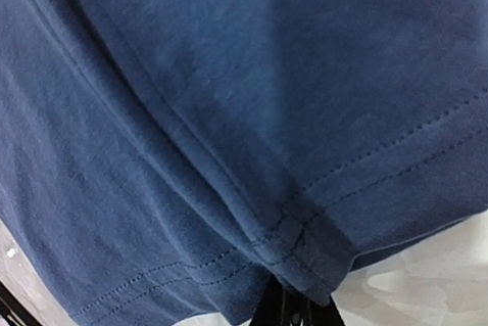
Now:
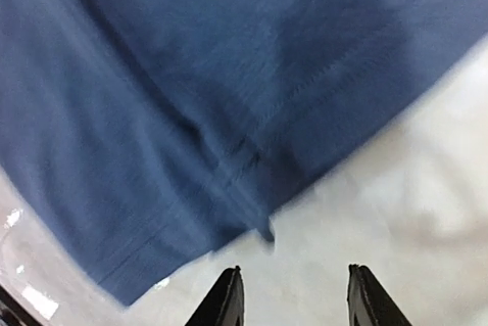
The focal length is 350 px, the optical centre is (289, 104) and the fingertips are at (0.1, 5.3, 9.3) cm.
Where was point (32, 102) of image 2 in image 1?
[7, 112]
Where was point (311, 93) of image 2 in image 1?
[388, 159]
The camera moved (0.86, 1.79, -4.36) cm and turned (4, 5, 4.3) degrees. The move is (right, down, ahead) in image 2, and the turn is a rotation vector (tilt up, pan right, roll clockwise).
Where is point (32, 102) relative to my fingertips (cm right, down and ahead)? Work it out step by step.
Same point in image 1: (7, 112)
Lens distortion: too large to triangulate
Estimated depth ~ 13.0 cm
Right of the camera ~ -11.8 cm
Down from the camera ~ -0.1 cm
Offset = (right, down, depth) - fingertips = (-11.8, -0.1, 13.0) - (0.1, 5.3, 9.3) = (-11.9, -5.4, 3.7) cm
Between the fingers? no
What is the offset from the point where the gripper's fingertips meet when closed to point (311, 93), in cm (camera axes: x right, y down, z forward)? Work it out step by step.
Same point in image 1: (388, 159)
Lens distortion: small
Without the rotation = (388, 159) rotated by (-4, -5, -4.3) degrees = (361, 176)
Shift in y = 176 - 93 = 83 px
Pixels from centre = 176 - 104 = 72 px
Depth = (focal length * move down - pixels from centre * move ahead) / shift = (350 * 1.79 - 72 * (-4.36)) / 83 = (626.5 - (-313.92)) / 83 = 940.42 / 83 = 11.3 cm
Right of the camera = (x - centre x) * depth / focal length = (311 - 289) * 11.3 / 350 = 0.7 cm
Down from the camera = (y - centre y) * depth / focal length = (93 - 104) * 11.3 / 350 = -0.4 cm
Offset = (right, down, depth) - fingertips = (0.7, -0.4, 11.3) - (0.1, 5.3, 9.3) = (0.6, -5.7, 2.0) cm
Between the fingers? no
